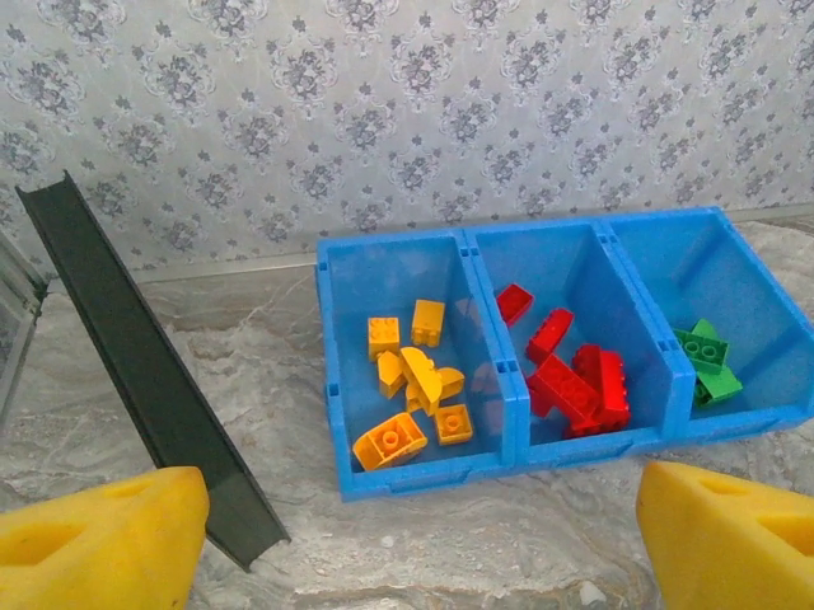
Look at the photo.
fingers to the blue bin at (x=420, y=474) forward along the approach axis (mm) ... 253
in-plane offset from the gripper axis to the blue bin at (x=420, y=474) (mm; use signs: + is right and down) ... (2, 242)
